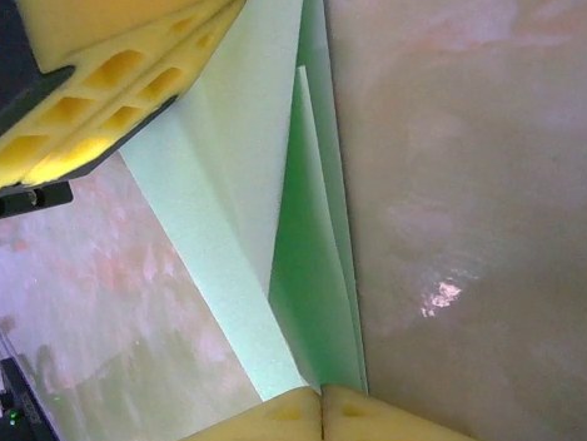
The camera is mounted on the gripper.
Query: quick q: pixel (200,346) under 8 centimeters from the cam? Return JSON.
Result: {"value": false}
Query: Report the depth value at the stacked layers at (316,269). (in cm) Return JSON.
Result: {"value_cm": 9.3}
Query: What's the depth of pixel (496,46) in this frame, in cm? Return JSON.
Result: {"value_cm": 5.9}
